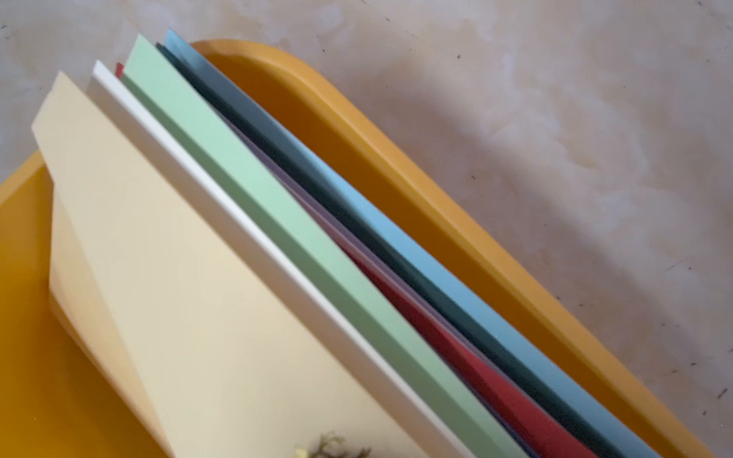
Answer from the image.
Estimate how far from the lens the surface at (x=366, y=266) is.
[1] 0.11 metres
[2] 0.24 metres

1

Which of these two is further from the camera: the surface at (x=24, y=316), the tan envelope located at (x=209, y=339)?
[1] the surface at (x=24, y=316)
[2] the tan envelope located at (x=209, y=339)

1

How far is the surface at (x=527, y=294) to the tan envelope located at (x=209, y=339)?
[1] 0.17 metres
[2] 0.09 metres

2

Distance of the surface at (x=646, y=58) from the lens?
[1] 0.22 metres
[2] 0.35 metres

1

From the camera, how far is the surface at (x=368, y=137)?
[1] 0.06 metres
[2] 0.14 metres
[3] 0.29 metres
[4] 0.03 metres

2

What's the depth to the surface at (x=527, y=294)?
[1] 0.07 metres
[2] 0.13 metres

2

